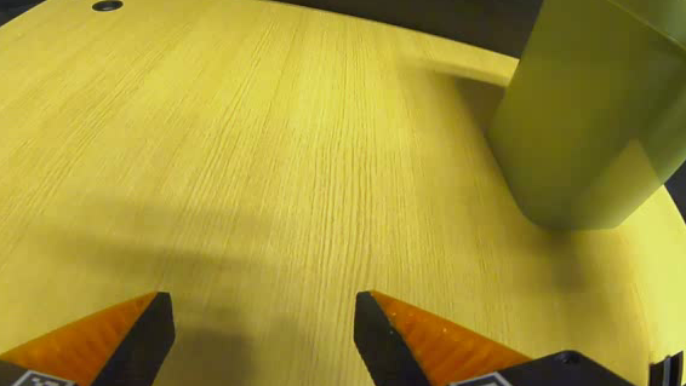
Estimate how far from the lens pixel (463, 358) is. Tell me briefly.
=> About 4.3 in.
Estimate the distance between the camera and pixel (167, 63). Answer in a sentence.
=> It's roughly 16.1 in from the lens.
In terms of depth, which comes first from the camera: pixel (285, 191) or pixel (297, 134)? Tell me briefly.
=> Pixel (285, 191).
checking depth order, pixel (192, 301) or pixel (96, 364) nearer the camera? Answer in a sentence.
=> Pixel (96, 364) is closer.
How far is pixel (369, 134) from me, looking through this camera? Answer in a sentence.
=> Pixel (369, 134) sits about 16.2 in away.
